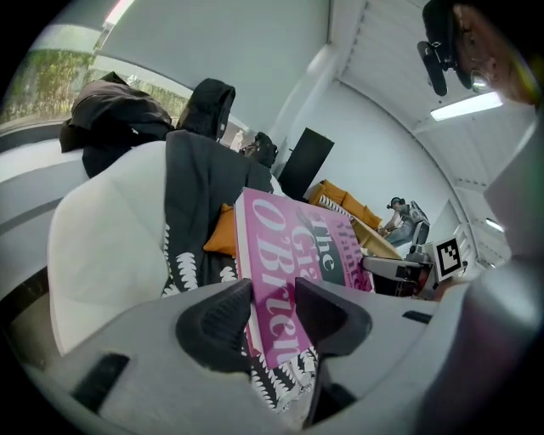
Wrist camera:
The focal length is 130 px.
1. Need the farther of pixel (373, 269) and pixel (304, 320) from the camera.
pixel (373, 269)
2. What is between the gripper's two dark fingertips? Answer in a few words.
A pink book
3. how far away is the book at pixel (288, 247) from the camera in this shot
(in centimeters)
12.5 cm
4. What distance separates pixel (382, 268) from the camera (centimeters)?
16.1 cm
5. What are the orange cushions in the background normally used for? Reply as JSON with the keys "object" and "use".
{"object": "orange cushions", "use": "adding comfort and support when sitting or lying down"}
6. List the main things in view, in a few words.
Book, white seat, dark patterned cloth, orange cushions, bags, people, ceiling lights
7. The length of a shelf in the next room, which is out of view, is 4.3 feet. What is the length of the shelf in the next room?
The shelf in the next room is 4.3 feet long.
